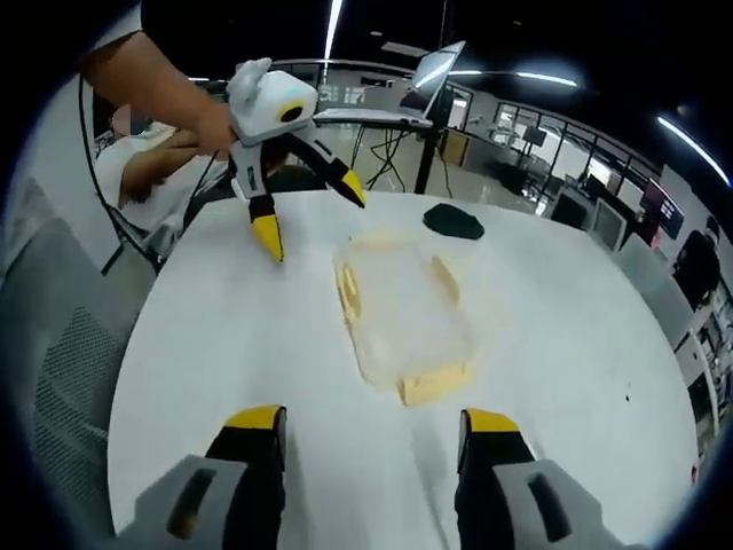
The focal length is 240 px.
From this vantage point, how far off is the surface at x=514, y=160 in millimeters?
3422

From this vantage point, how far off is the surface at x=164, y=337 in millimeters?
170

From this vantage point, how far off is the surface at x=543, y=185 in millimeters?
3167

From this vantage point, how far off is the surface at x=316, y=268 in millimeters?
259

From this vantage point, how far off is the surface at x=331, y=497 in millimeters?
110

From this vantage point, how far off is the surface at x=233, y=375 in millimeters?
162

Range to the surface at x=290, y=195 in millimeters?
398

